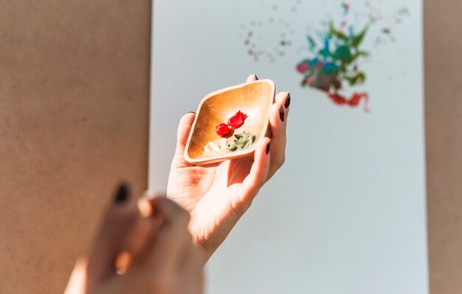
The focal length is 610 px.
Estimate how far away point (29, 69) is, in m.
0.675
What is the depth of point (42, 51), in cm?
68.0
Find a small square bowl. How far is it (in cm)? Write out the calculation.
Location: (224, 110)
Opposite edges: (184, 155), (274, 83)
Size in pixels = √((274 - 184)² + (155 - 83)²) = 115 px
Actual size ≈ 10.5 cm
Depth = focal length × actual size / size in pixels = 610 × 10.5 / 115 = 55.7 cm
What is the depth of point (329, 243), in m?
0.758
